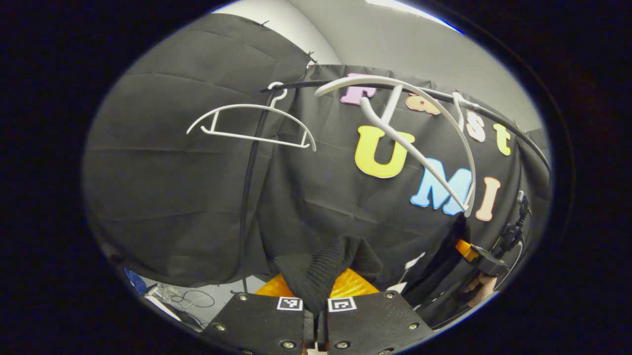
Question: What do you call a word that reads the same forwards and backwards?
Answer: A palindrome

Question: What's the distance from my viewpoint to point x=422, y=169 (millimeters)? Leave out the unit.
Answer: 622

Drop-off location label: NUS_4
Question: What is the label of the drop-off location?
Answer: NUS_4

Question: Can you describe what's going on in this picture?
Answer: A fisheye view shows a gripper holding dark ribbed fabric in front of a black cloth backdrop with white hangers and colorful letters.

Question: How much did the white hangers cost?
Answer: I can't tell their price from the photo.

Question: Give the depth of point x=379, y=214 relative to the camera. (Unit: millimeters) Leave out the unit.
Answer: 699

